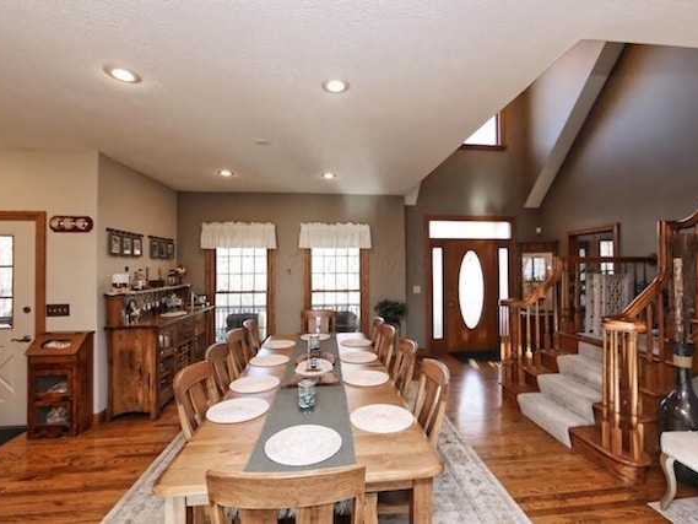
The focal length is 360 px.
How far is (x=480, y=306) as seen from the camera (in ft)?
20.8

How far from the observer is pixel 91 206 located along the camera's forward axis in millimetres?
3596

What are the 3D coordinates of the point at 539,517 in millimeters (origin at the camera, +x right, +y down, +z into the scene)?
(1152, 1541, 2128)

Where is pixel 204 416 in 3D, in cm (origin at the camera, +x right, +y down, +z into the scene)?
(-79, 85, 199)

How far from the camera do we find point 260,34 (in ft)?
5.92

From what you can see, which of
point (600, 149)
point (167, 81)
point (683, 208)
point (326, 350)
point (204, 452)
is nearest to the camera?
point (204, 452)

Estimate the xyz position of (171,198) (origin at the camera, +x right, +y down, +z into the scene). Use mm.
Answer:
(-2614, -942, 5360)

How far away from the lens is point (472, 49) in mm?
1885

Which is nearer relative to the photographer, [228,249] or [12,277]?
[12,277]

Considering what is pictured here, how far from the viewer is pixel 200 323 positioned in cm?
494

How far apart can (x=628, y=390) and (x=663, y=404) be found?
0.72 feet

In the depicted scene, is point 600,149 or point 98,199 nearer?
point 98,199

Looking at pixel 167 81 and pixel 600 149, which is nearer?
pixel 167 81

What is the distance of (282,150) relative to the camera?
3.61 meters

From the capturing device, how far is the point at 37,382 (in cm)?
333

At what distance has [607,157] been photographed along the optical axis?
197 inches

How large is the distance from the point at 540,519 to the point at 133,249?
4.54 meters

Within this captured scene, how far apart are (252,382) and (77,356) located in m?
2.14

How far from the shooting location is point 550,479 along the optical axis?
8.24 ft

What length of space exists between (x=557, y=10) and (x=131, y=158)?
13.0 feet

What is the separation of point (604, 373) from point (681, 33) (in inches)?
88.2

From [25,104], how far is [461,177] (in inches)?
225

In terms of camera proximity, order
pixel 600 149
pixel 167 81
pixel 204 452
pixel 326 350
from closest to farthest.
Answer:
pixel 204 452 → pixel 167 81 → pixel 326 350 → pixel 600 149
